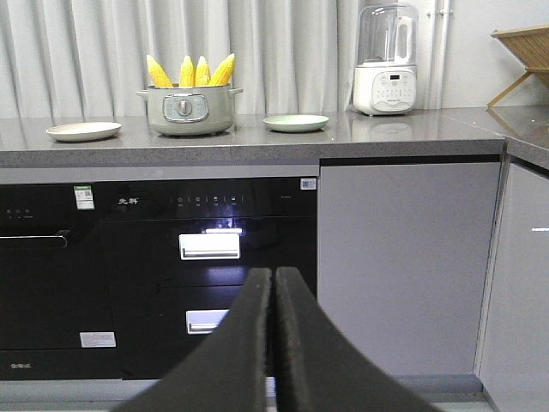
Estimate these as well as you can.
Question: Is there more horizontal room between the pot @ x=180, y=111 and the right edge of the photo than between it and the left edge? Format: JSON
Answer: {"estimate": "yes"}

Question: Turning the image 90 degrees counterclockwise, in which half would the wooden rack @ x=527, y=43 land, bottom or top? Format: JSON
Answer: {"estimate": "top"}

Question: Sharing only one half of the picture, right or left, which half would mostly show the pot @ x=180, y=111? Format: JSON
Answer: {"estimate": "left"}

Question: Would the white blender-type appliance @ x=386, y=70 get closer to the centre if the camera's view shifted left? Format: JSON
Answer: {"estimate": "no"}

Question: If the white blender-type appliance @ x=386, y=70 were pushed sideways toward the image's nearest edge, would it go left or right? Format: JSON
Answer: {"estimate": "right"}

